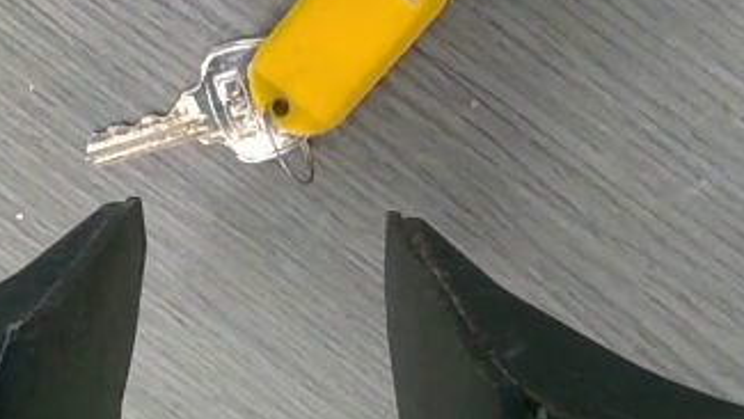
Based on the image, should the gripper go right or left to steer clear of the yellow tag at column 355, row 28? left
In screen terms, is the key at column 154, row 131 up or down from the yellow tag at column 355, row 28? down
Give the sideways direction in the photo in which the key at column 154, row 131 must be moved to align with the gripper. right
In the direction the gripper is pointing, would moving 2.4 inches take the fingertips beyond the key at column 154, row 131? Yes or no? Yes.
